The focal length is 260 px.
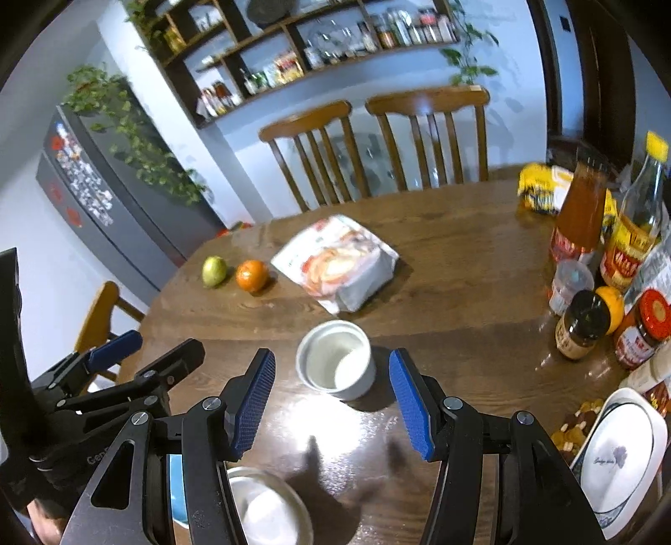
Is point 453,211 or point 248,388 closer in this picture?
point 248,388

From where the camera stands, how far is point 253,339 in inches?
15.92

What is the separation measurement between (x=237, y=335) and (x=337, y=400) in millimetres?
223

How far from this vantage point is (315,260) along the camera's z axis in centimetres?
39.5

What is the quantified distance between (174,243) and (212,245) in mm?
755

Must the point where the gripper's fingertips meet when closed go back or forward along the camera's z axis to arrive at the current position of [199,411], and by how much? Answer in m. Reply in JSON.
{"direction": "back", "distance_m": 0.058}

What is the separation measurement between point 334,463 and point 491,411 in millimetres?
184

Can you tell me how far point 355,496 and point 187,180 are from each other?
1.55 m

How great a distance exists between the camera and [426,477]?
0.20 metres

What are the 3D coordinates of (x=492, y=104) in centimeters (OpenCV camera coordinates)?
(75.1, -85.9, 81.6)

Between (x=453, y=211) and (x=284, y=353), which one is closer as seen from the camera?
(x=284, y=353)

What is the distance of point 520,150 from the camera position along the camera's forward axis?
37.41 inches

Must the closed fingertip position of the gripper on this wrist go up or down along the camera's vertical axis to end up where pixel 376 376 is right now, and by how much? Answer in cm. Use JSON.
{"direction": "down", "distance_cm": 7.2}

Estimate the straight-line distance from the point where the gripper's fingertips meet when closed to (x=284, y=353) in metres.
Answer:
0.26

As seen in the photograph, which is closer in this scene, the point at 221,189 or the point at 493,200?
the point at 493,200

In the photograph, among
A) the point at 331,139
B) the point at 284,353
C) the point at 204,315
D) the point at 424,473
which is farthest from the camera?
the point at 331,139

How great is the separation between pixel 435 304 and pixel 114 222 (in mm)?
1514

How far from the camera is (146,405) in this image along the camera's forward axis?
0.255ft

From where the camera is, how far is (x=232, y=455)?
0.07 m

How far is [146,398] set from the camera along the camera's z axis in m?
0.08

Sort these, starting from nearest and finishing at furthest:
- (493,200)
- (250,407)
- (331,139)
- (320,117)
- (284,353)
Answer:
(250,407) < (284,353) < (493,200) < (320,117) < (331,139)

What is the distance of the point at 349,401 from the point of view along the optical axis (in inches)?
11.37

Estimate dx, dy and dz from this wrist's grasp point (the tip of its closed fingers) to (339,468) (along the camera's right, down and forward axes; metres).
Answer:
(0.006, 0.167, 0.110)

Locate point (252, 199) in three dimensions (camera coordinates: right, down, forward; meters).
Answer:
(-0.492, -0.535, 1.462)

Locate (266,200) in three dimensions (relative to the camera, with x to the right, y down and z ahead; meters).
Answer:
(-0.428, -0.553, 1.554)

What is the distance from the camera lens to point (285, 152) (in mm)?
1227

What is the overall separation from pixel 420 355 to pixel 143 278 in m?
1.74
